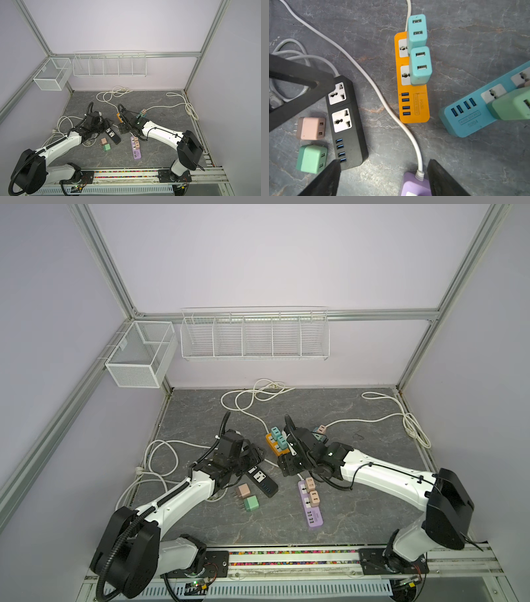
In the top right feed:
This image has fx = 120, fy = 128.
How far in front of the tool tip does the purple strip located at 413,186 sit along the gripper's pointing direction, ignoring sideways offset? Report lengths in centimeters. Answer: 4.1 cm
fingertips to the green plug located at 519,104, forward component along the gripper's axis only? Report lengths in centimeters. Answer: 5.3 cm
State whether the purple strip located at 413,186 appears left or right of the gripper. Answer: right
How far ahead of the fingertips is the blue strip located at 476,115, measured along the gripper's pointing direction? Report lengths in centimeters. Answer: 8.6 cm
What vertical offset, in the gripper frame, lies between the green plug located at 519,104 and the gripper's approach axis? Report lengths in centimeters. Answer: up: 2.4 cm
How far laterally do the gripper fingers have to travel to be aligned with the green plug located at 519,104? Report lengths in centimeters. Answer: right: 15.6 cm
